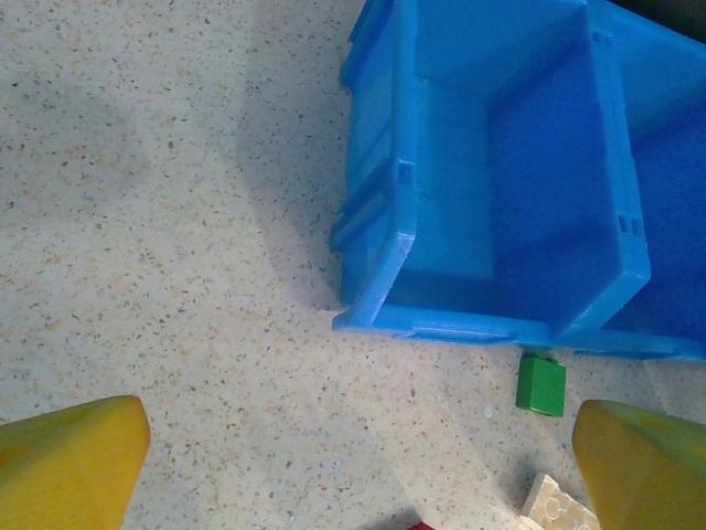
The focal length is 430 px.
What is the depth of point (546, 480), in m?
0.298
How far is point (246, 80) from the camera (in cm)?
31.3
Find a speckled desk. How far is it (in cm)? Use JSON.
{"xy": [166, 221], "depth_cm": 26.8}
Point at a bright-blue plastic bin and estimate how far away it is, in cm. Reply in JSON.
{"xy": [381, 237], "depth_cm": 22.2}
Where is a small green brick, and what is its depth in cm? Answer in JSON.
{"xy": [541, 383], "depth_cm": 31.9}
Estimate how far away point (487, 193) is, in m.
0.361
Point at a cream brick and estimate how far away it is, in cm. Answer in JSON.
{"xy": [560, 505], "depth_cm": 30.0}
